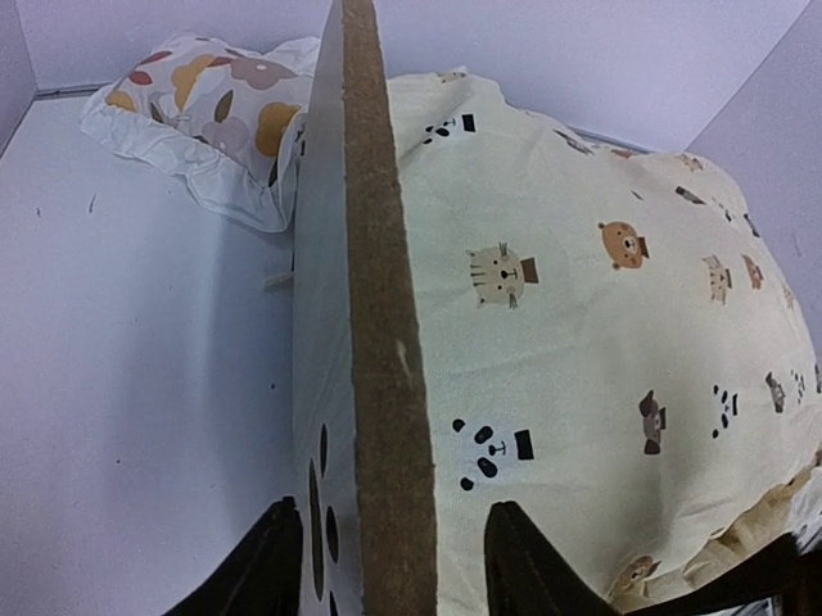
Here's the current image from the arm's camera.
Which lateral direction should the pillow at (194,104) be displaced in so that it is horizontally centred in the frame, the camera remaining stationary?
right
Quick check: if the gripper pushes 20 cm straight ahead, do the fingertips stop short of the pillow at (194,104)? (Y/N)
Y
